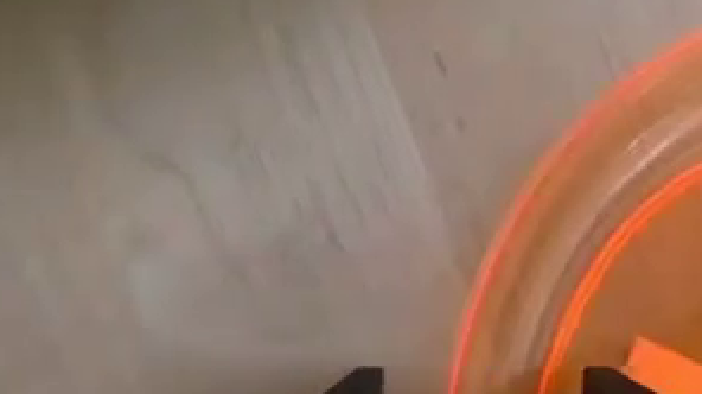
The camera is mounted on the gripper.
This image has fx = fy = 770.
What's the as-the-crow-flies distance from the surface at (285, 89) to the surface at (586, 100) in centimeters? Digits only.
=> 4.8
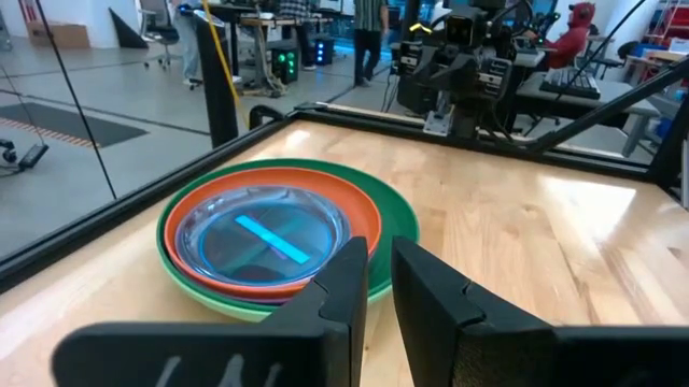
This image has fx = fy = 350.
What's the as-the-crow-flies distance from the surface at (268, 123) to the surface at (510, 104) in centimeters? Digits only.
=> 79.5
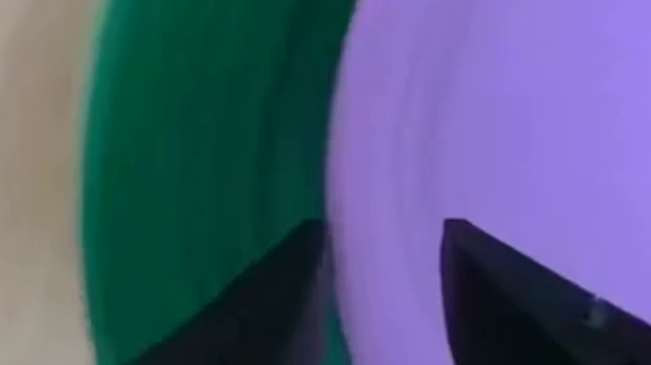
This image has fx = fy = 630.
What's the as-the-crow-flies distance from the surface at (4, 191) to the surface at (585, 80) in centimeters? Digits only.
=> 13.3
